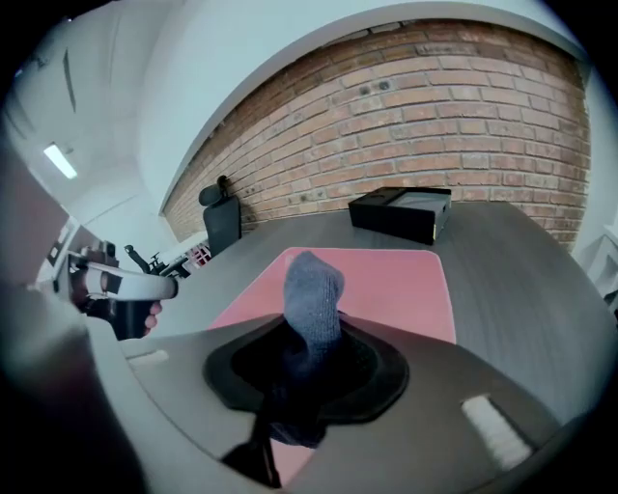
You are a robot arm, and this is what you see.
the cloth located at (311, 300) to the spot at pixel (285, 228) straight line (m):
0.596
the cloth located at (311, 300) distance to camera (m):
0.085
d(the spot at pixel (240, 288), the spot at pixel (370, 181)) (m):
0.579
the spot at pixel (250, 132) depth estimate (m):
0.643
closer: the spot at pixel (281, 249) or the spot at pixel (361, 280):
spot at pixel (361, 280)
